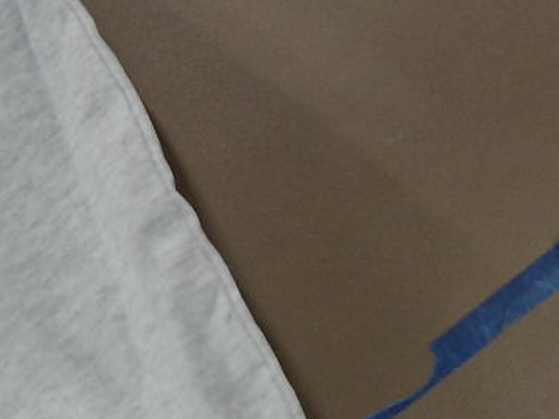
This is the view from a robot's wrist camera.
Measure how far the surface at (249, 332) and the surface at (98, 152) are from each other. (Unit: mm) 69
What's the distance from my viewpoint to the surface at (205, 218) in mm? 215
Using depth, how far is the surface at (312, 298) from the surface at (142, 190) in mm? 60
Please verify whether the lens is less than 91 mm from the surface at (98, 152). no
how far away is the surface at (249, 332) from the camera in this shot
(Unit: mm) 205
the depth at the surface at (455, 2) in mm? 209
Find the distance between the surface at (173, 211) and the camera. (Unit: mm) 209
Say whether the surface at (142, 190) is located less than 300 mm from the camera that shot this. yes
